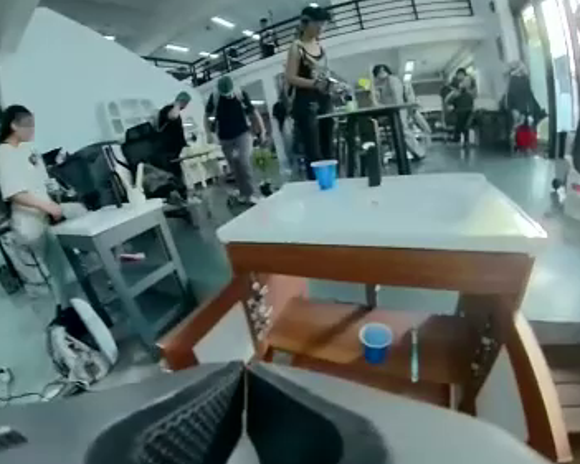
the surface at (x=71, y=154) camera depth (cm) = 184.9
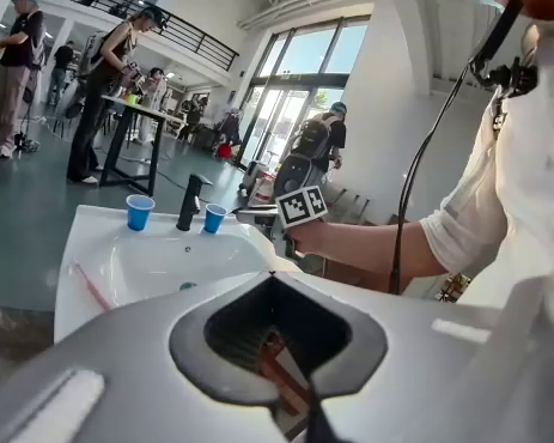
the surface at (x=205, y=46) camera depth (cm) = 357.2
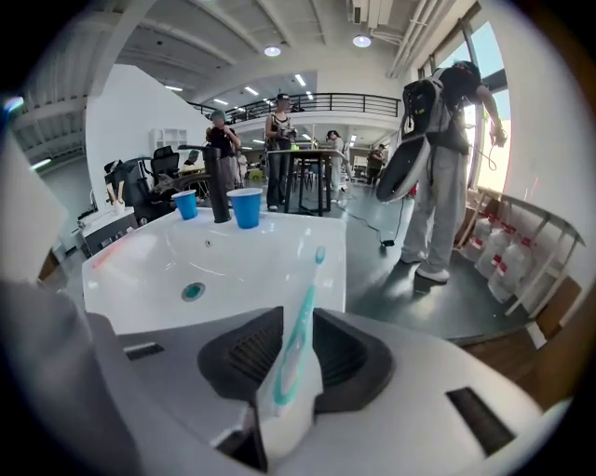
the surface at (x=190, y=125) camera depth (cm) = 260.6
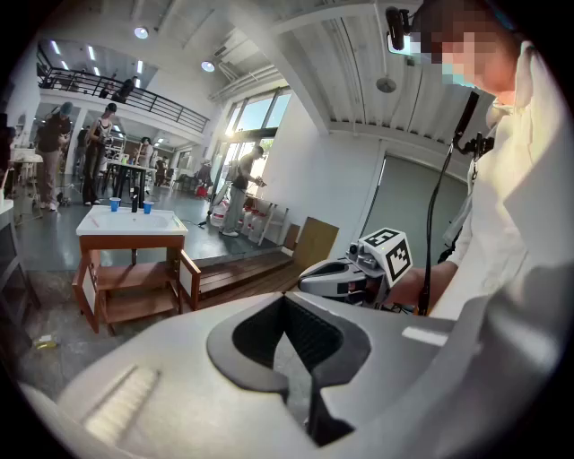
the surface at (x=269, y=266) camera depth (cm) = 187.6
